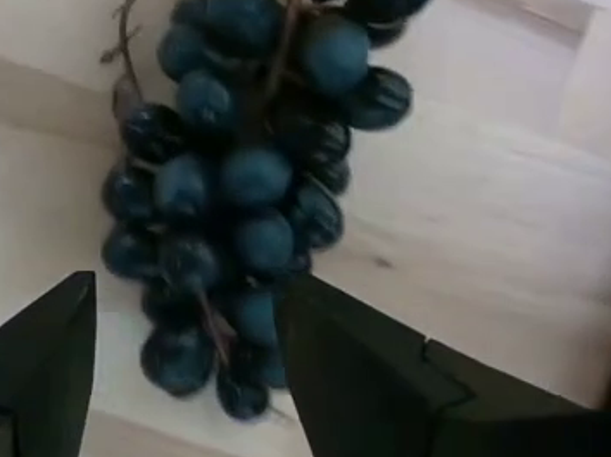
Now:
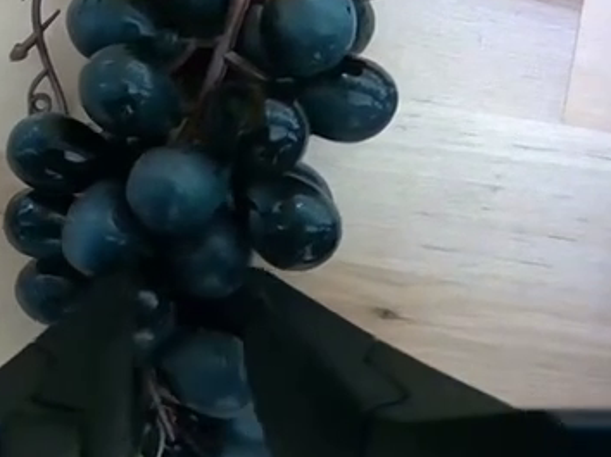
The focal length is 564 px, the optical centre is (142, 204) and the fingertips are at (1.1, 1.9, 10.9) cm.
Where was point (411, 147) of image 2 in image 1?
[424, 138]
